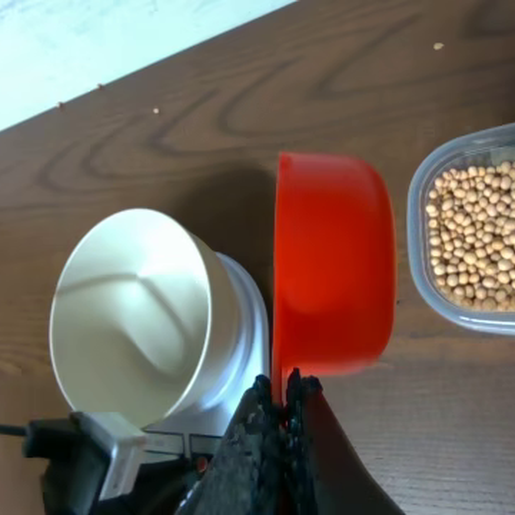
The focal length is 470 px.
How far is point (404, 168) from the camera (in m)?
0.368
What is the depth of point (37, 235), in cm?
59.1
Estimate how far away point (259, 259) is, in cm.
41.9
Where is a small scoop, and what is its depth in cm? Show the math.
Location: (335, 259)
Endpoints: (275, 272), (395, 275)
Size in pixels = √((395 - 275)² + (275 - 272)²) = 120 px
Actual size ≈ 2.6 cm
Depth = focal length × actual size / size in pixels = 470 × 2.6 / 120 = 10.2 cm
